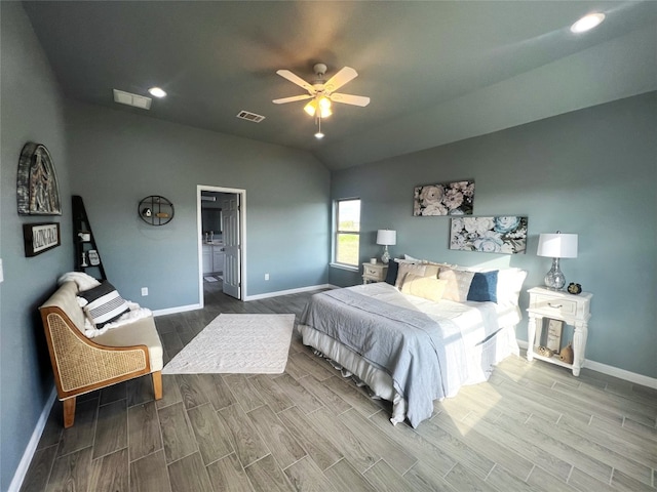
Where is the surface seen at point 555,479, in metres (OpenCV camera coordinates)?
(1.31, 1.35, 1.52)

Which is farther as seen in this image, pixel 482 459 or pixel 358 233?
pixel 358 233

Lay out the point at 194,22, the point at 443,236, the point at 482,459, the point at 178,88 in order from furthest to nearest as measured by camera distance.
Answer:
the point at 443,236 → the point at 178,88 → the point at 194,22 → the point at 482,459

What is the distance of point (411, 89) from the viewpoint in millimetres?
2885

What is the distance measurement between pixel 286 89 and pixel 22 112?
2.12 meters

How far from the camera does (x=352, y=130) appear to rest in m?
4.21

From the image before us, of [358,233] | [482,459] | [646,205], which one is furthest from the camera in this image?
[358,233]

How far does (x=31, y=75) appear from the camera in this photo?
1983 mm

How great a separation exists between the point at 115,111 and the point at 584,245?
231 inches

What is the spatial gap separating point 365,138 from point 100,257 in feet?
13.9

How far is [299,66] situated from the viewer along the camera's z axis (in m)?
2.47

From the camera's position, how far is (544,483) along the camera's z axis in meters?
1.50

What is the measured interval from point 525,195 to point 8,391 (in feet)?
14.9

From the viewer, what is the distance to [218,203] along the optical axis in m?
7.43

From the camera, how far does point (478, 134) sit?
343cm

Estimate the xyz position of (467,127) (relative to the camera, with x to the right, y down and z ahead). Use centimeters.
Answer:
(179, -152, 339)

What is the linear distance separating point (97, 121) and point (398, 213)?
4.49 metres

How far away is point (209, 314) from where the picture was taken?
13.7 ft

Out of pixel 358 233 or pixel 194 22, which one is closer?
pixel 194 22

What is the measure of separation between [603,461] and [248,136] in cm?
535

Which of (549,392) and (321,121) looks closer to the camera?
(549,392)

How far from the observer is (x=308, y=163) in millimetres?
5492

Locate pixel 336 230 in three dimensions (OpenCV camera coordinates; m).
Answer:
(0.17, -0.36, 5.90)
